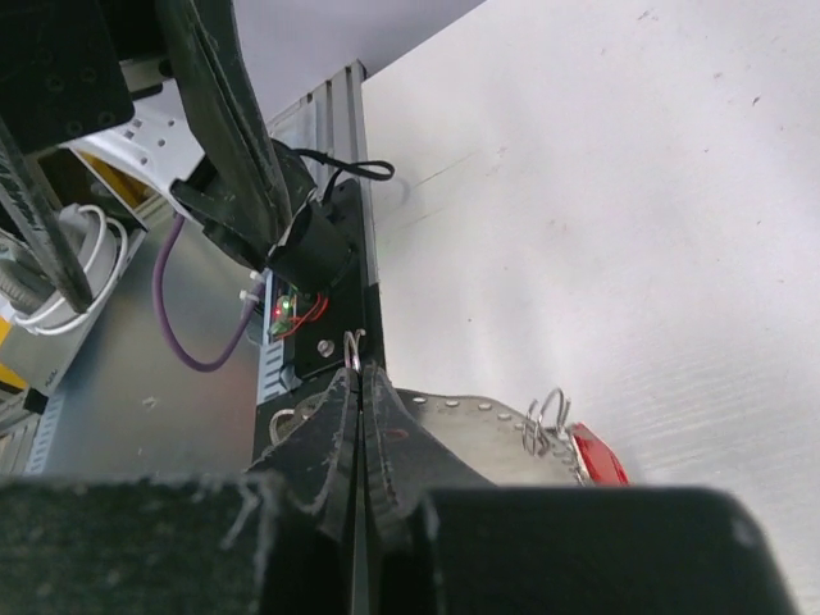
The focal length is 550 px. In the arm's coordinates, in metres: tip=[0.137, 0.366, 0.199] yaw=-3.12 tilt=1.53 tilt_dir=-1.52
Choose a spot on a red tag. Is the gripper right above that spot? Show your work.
Red tag: pixel (595, 456)
Where the gripper would land: (579, 531)
Offset right in the image: about 0.017 m
Offset up in the image: about 0.032 m
Image right, in the arm's axes = (cos(yaw), sin(yaw)) = (cos(-3.12), sin(-3.12)) = (-1.000, -0.022)
Image up, in the arm's axes = (-sin(yaw), cos(yaw)) = (0.022, -1.000)
Move = offset right * image right + offset up * image up = 0.017 * (-1.000, -0.022) + 0.032 * (0.022, -1.000) = (-0.016, -0.032) m
Target = tip + move = (0.137, 0.366) + (-0.016, -0.032) = (0.121, 0.334) m
Length of the move = sqrt((-0.016)^2 + (-0.032)^2) = 0.036 m
Lined up (within 0.02 m)? 0.036 >= 0.02, so no
